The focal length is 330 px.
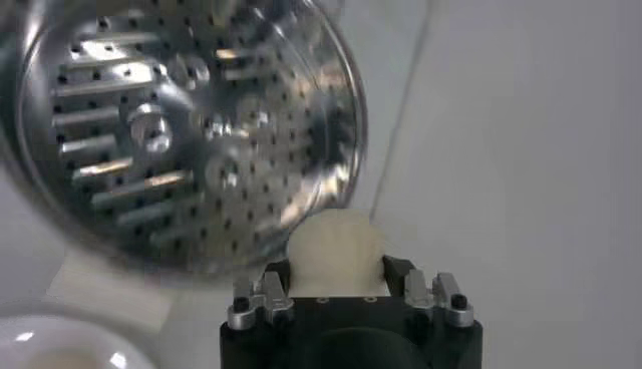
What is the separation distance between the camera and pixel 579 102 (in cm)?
66.0

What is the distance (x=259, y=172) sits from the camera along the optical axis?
357 millimetres

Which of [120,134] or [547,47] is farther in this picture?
[547,47]

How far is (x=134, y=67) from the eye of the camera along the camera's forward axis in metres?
0.306

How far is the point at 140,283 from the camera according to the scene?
24.2cm

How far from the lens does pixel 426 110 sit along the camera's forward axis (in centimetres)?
65.8

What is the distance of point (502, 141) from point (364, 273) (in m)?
0.557

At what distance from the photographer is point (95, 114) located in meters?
0.285

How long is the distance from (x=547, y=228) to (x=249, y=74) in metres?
0.652

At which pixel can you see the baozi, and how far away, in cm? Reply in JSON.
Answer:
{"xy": [336, 251], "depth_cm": 23.2}

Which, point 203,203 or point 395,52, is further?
point 395,52

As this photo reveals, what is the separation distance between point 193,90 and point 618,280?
879mm

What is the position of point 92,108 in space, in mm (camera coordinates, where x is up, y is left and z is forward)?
(71, 200, 284)

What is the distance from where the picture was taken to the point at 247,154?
35.2 cm

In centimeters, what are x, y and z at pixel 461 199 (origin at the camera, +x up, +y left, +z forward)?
(-1.6, -27.3, 65.0)

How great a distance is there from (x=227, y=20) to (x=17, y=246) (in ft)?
1.104

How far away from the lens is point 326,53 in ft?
1.189

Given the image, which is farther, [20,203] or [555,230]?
[555,230]
